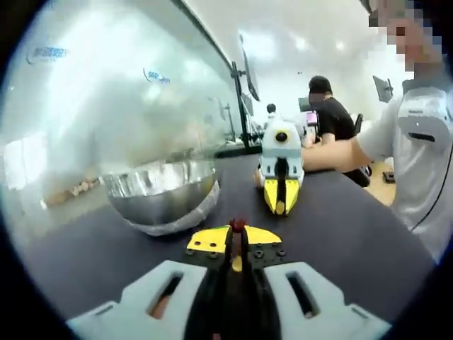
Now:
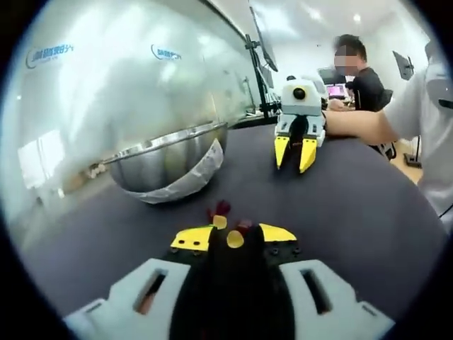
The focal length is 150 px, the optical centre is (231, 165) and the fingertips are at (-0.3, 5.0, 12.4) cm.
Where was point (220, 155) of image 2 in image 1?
[218, 193]
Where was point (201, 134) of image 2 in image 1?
[203, 179]
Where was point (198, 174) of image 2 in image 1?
[201, 211]
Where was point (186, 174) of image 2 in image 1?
[191, 211]
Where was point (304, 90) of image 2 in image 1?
[286, 134]
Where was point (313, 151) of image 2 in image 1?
[295, 192]
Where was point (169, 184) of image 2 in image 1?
[176, 219]
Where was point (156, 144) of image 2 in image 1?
[154, 177]
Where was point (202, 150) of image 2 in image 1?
[203, 190]
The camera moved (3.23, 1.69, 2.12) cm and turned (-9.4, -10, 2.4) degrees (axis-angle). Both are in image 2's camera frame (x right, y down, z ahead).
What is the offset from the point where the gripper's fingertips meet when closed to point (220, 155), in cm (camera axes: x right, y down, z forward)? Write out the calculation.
Match in image 1: (218, 193)
Lens distortion: small
Corrected for the turn = (218, 193) rotated by (9.4, 10, -2.4) degrees = (245, 168)
Shift in x = 245 − 220 = 25 px
Pixels from centre = 245 − 231 = 14 px
Depth = (focal length × move right − pixels from centre × move ahead) / shift = (150 × 3.23 − 14 × 2.12) / 25 = (484.5 − 29.68) / 25 = 454.82 / 25 = 18.2 cm
Right of the camera = (x − centre x) × depth / focal length = (220 − 231) × 18.2 / 150 = -1.3 cm
Down from the camera = (y − centre y) × depth / focal length = (155 − 165) × 18.2 / 150 = -1.2 cm
Offset = (right, down, depth) − fingertips = (-1.3, -1.2, 18.2) − (-0.3, 5.0, 12.4) = (-1.0, -6.2, 5.8) cm
Is that point where the fingertips would close? no
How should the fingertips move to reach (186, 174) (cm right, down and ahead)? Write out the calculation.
Match in image 1: (191, 211)
Lens distortion: small
Corrected for the turn = (191, 211) rotated by (9.4, 10, -2.4) degrees = (220, 185)
Shift in x = 220 − 186 = 34 px
Pixels from centre = 220 − 231 = -11 px
Depth = (focal length × move right − pixels from centre × move ahead) / shift = (150 × 3.23 − (-11) × 2.12) / 34 = (484.5 − (-23.32)) / 34 = 507.82 / 34 = 14.9 cm
Right of the camera ≈ -4.6 cm
Down from the camera ≈ 1.0 cm
Offset = (right, down, depth) − fingertips = (-4.6, 1.0, 14.9) − (-0.3, 5.0, 12.4) = (-4.3, -4.0, 2.5) cm
Is that point where the fingertips would close? no
